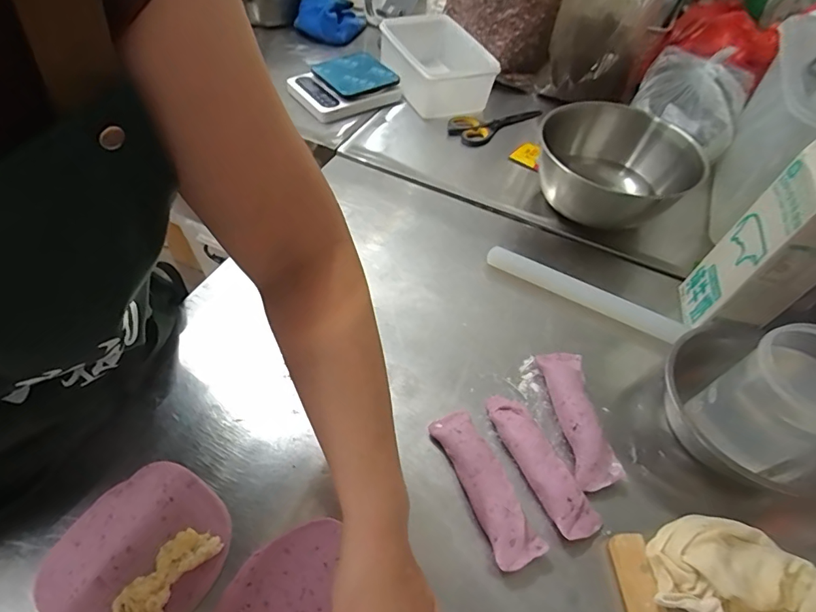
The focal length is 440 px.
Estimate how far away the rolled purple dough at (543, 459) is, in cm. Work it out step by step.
Edges: (496, 396), (588, 537)
Actual size ≈ 16.6 cm
Size in the image = sqrt((588 - 496)^2 + (537 - 396)^2) = 168 px
Distance = focal length * actual size / size in the image = 440 * 16.6 / 168 = 43.5 cm
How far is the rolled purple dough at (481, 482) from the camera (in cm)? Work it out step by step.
Edges: (443, 417), (527, 565)
Actual size ≈ 16.3 cm
Size in the image = sqrt((527 - 443)^2 + (565 - 417)^2) = 170 px
Distance = focal length * actual size / size in the image = 440 * 16.3 / 170 = 42.2 cm
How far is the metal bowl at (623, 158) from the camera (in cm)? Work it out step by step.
Edges: (537, 164), (708, 164)
Actual size ≈ 25.1 cm
Size in the image = 708 - 537 = 171 px
Distance = focal length * actual size / size in the image = 440 * 25.1 / 171 = 64.6 cm
